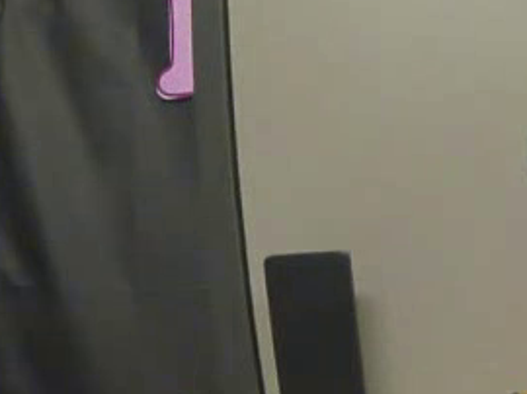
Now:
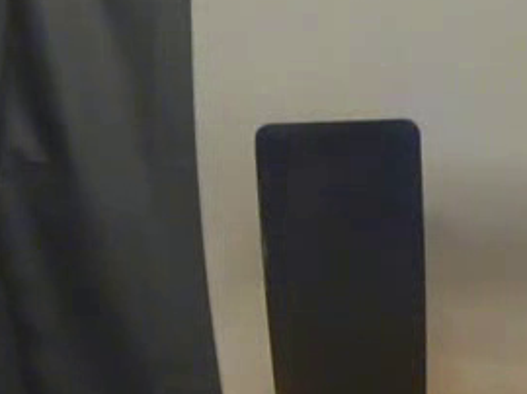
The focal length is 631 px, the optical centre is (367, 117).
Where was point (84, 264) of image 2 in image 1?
[73, 380]
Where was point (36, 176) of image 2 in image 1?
[22, 295]
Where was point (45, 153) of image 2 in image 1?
[31, 273]
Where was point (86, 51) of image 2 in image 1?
[67, 176]
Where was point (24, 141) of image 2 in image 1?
[9, 262]
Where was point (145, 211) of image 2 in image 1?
[130, 330]
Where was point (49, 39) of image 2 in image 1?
[31, 165]
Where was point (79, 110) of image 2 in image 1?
[61, 233]
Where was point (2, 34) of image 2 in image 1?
out of view
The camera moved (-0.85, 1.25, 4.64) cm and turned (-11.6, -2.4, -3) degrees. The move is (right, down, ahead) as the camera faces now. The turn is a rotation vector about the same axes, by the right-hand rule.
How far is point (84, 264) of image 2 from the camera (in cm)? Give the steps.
In image 1: (73, 380)
Lens distortion: too large to triangulate
Depth by eye: about 92.5 cm
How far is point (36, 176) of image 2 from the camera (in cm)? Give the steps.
In image 1: (22, 295)
Lens distortion: too large to triangulate
Depth by eye: about 93.9 cm
